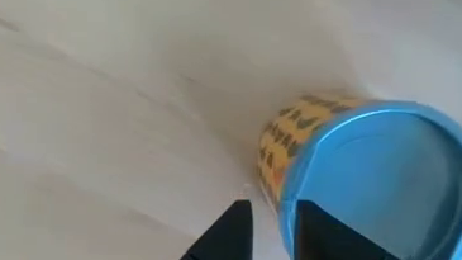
Ignoring sideways offset, the can is ahead of the fingertips along the gripper's pointing direction by 3.0 centimeters.
To line up with the can, the gripper must shift right.
